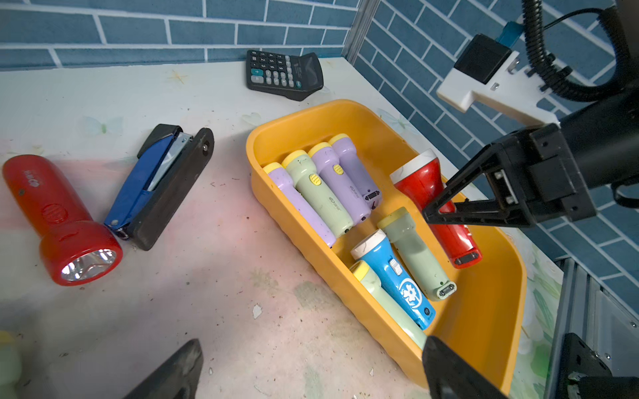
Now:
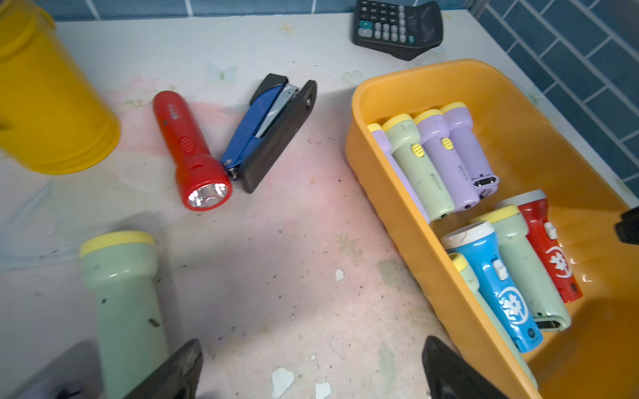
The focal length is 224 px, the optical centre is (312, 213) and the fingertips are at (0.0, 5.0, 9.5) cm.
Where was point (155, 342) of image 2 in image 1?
out of view
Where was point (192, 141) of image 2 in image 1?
[62, 207]
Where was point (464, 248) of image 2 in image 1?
[367, 255]
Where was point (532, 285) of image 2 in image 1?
[423, 269]
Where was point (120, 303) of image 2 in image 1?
out of view
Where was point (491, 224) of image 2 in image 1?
[382, 231]
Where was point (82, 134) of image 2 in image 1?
out of view
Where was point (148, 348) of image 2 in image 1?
out of view
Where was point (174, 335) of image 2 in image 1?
out of view
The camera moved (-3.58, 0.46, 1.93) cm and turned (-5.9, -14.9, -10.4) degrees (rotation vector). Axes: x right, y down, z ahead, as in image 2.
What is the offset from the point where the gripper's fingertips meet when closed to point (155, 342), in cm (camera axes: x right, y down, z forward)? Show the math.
Same point in image 1: out of view, so can't triangulate
Estimated depth ~ 15.8 cm
Right of the camera ~ -11.0 cm
Down from the camera ~ 8.5 cm
From the fingertips = (right, down, depth) - fingertips = (-11.0, 8.5, 15.8) - (0.0, 5.0, 9.5) = (-11.0, 3.5, 6.3) cm
Between the fingers? no
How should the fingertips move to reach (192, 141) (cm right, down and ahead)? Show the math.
Same point in image 1: (62, 207)
Lens distortion: small
Corrected for the turn = (62, 207) rotated by (5.9, 14.9, 10.4) degrees = (168, 155)
Disparity in x = 168 - 192 = -24 px
Pixels from centre = 168 - 312 = -144 px
Depth = (focal length * move right - pixels from centre * move ahead) / disparity = (224 * (-3.58) - (-144) * 1.93) / (-24) = (-801.92 - (-277.92)) / (-24) = -524 / (-24) = 21.8 cm
Right of the camera ~ -11.7 cm
Down from the camera ~ -6.6 cm
From the fingertips = (right, down, depth) - fingertips = (-11.7, -6.6, 21.8) - (0.0, 5.0, 9.5) = (-11.7, -11.6, 12.3) cm
Between the fingers? no
